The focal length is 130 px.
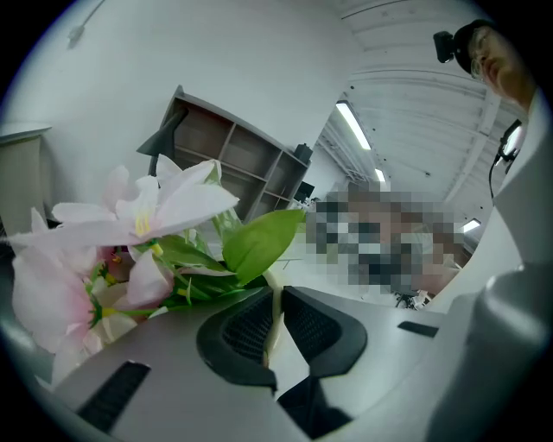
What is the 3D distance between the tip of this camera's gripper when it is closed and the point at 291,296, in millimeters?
19

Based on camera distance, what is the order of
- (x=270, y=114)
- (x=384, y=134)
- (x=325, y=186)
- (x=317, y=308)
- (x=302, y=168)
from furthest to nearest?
(x=325, y=186) > (x=384, y=134) > (x=302, y=168) > (x=270, y=114) > (x=317, y=308)

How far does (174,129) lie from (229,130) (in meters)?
0.275

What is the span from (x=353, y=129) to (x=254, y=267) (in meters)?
2.659

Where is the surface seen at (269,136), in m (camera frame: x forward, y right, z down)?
(0.763, -0.050, -0.553)

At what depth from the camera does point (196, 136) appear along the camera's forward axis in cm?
57.1

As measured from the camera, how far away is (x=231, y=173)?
0.768 m

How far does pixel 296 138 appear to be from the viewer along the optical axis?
87.1 centimetres

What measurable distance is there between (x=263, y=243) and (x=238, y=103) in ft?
2.876

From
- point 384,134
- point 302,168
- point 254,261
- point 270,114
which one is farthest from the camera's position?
point 384,134

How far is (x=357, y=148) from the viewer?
2936mm

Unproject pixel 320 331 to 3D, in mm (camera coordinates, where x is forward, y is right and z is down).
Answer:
(60, 26, 64)

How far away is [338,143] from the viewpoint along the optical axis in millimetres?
3086

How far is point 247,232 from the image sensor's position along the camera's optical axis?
0.321 feet

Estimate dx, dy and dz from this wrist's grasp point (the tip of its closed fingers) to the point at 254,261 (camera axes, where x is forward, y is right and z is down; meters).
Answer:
(-0.013, -0.025, -0.023)

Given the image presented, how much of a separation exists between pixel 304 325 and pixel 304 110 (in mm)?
1144

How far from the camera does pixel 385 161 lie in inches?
104.25

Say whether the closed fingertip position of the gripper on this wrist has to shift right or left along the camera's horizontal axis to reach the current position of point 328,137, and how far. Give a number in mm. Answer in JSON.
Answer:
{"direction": "right", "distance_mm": 1478}

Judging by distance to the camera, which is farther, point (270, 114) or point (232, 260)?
point (270, 114)

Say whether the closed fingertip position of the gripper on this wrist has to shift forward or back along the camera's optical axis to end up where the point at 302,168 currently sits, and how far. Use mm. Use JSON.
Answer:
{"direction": "forward", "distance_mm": 807}

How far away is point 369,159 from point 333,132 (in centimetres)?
134.9

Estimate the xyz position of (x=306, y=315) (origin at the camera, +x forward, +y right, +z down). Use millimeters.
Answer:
(75, 20, 63)

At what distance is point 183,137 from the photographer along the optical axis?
1.763 feet

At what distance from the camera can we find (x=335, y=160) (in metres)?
3.995

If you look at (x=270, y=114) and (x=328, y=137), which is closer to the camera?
(x=270, y=114)

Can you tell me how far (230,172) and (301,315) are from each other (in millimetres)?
834
